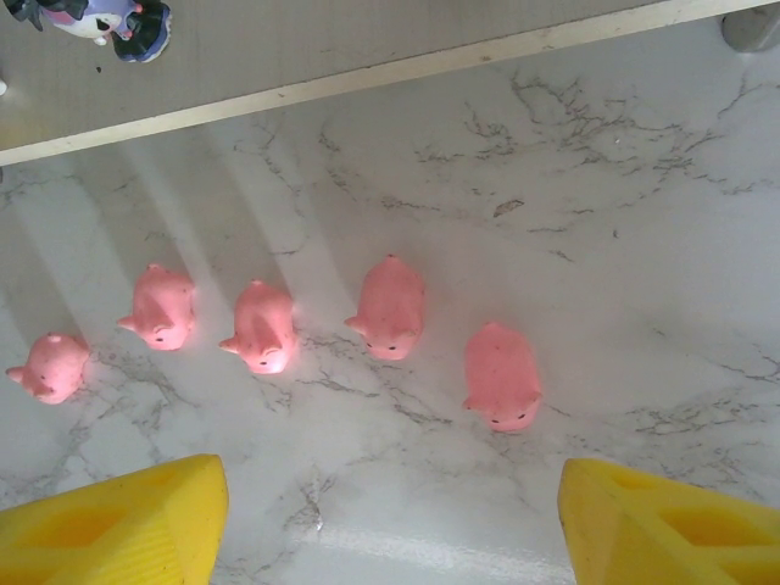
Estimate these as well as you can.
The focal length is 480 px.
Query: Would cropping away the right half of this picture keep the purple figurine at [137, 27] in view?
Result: yes
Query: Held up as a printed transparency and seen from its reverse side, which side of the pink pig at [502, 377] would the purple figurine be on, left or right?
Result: right
